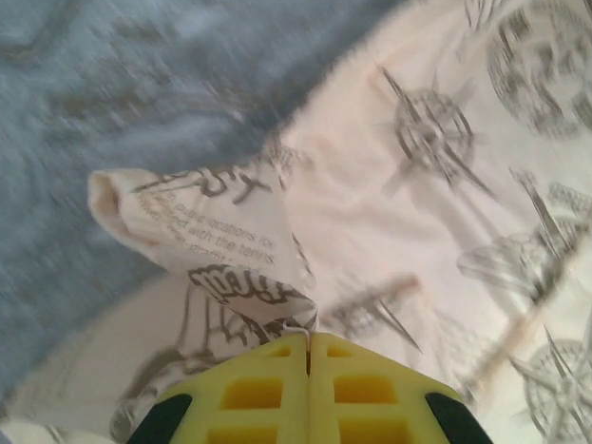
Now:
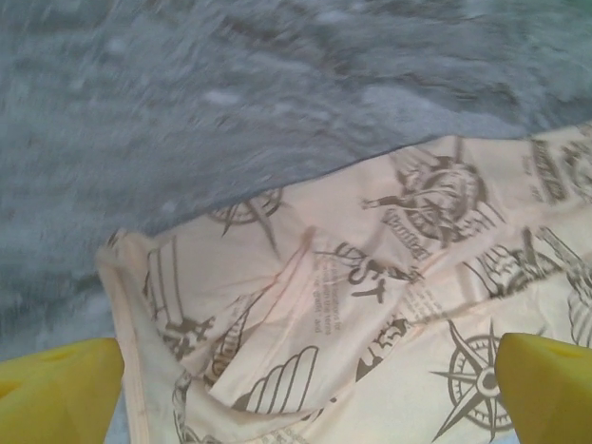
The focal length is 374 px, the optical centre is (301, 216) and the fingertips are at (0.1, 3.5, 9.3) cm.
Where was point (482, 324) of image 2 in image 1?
[538, 336]
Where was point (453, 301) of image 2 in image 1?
[499, 325]
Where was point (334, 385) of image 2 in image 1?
out of view
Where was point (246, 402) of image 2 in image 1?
out of view
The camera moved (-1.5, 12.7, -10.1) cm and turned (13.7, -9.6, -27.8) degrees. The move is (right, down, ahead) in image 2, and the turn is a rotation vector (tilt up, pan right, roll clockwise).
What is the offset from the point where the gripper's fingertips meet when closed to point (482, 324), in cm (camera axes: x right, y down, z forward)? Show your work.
Same point in image 1: (538, 336)
Lens distortion: small
Corrected for the turn = (538, 336) rotated by (-13.7, 9.6, 27.8) degrees = (547, 618)
Disparity in y = 618 − 324 = 294 px
Pixels from centre = 618 − 216 = 402 px
Depth = (focal length × move down − pixels from centre × move ahead) / disparity = (374 × 12.7 − 402 × (-10.1)) / 294 = (4749.8 − (-4060.2)) / 294 = 8810 / 294 = 30.0 cm
Right of the camera ≈ 14.7 cm
Down from the camera ≈ 8.8 cm
From the fingertips = (right, down, depth) − fingertips = (14.7, 8.8, 30.0) − (0.1, 3.5, 9.3) = (14.6, 5.3, 20.7) cm
Would closing now pinch that exact spot? no
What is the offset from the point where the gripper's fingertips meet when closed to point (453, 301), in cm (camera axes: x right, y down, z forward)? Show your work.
Same point in image 1: (499, 325)
Lens distortion: small
Corrected for the turn = (499, 325) rotated by (-13.7, 9.6, 27.8) degrees = (502, 571)
Disparity in y = 571 − 301 = 270 px
Pixels from centre = 571 − 216 = 355 px
Depth = (focal length × move down − pixels from centre × move ahead) / disparity = (374 × 12.7 − 355 × (-10.1)) / 270 = (4749.8 − (-3585.5)) / 270 = 8335.3 / 270 = 30.9 cm
Right of the camera ≈ 12.7 cm
Down from the camera ≈ 7.1 cm
From the fingertips = (right, down, depth) − fingertips = (12.7, 7.1, 30.9) − (0.1, 3.5, 9.3) = (12.6, 3.6, 21.6) cm
Would closing now pinch that exact spot? no
